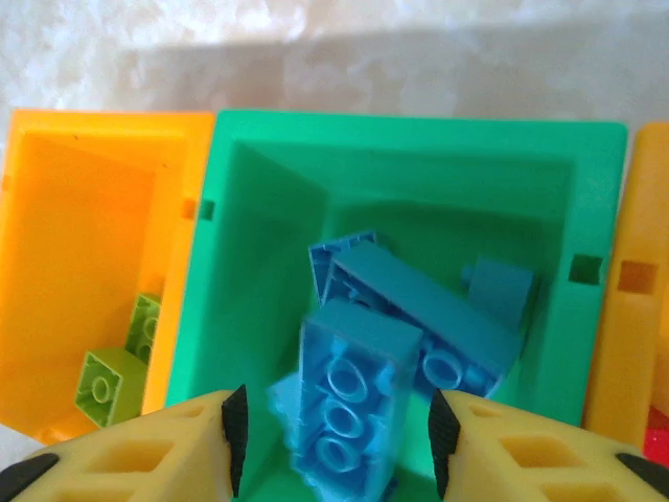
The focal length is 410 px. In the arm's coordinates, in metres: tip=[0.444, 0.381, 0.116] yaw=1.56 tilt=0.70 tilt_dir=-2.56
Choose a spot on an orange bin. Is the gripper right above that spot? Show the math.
Orange bin: at (100, 187)
Where the gripper would land: (383, 384)
Gap right in the image ≈ -0.167 m
Gap up in the image ≈ 0.087 m
Image right, in the arm's axes = (cos(yaw), sin(yaw)) = (cos(1.56), sin(1.56)) = (0.011, 1.000)
Image up, in the arm's axes = (-sin(yaw), cos(yaw)) = (-1.000, 0.011)
Move = gap right × image right + gap up × image up = -0.167 × (0.011, 1.000) + 0.087 × (-1.000, 0.011) = (-0.089, -0.166) m
New position = tip + move = (0.444, 0.381) + (-0.089, -0.166) = (0.355, 0.215) m
Length of the move = √((-0.089)² + (-0.166)²) = 0.188 m
Lined up (within 0.02 m)? 0.188 ≥ 0.02, so no
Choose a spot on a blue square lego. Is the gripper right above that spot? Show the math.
Blue square lego: at (359, 355)
Where the gripper would land: (383, 384)
Gap right in the image ≈ -0.007 m
Gap up in the image ≈ 0.009 m
Image right, in the arm's axes = (cos(yaw), sin(yaw)) = (cos(1.56), sin(1.56)) = (0.011, 1.000)
Image up, in the arm's axes = (-sin(yaw), cos(yaw)) = (-1.000, 0.011)
Move = gap right × image right + gap up × image up = -0.007 × (0.011, 1.000) + 0.009 × (-1.000, 0.011) = (-0.009, -0.007) m
New position = tip + move = (0.444, 0.381) + (-0.009, -0.007) = (0.435, 0.374) m
Length of the move = √((-0.009)² + (-0.007)²) = 0.011 m
Lined up (within 0.02 m)? 0.011 < 0.02, so yes
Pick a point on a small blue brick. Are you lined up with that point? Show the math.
Small blue brick: at (470, 350)
Where the gripper would land: (383, 384)
Gap right in the image ≈ 0.024 m
Gap up in the image ≈ 0.010 m
Image right, in the arm's axes = (cos(yaw), sin(yaw)) = (cos(1.56), sin(1.56)) = (0.011, 1.000)
Image up, in the arm's axes = (-sin(yaw), cos(yaw)) = (-1.000, 0.011)
Move = gap right × image right + gap up × image up = 0.024 × (0.011, 1.000) + 0.010 × (-1.000, 0.011) = (-0.010, 0.024) m
New position = tip + move = (0.444, 0.381) + (-0.010, 0.024) = (0.434, 0.405) m
Length of the move = √((-0.010)² + 0.024²) = 0.026 m
Lined up (within 0.02 m)? 0.026 ≥ 0.02, so no
